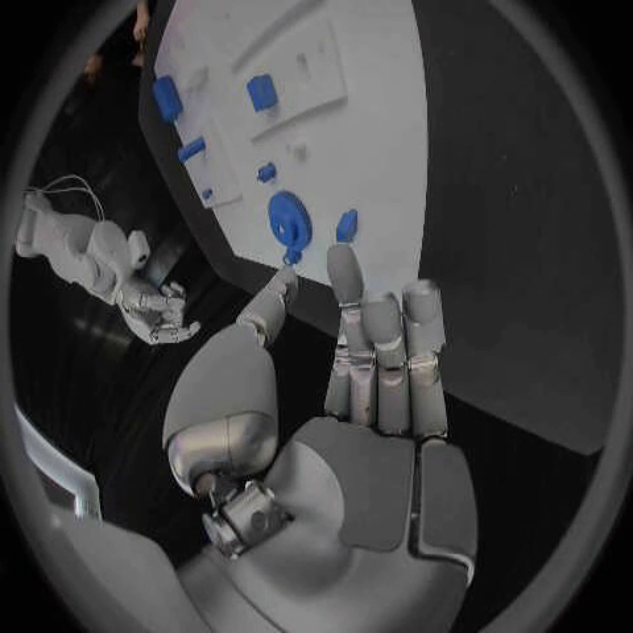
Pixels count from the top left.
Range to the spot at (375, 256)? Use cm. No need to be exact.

about 16 cm

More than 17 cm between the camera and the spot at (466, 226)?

no

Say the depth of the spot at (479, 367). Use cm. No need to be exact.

about 16 cm

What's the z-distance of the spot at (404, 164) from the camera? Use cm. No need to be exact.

about 10 cm

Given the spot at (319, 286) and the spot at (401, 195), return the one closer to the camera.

the spot at (401, 195)

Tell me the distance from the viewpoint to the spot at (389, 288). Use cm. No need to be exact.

about 18 cm

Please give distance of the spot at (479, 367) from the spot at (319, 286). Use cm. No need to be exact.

about 23 cm

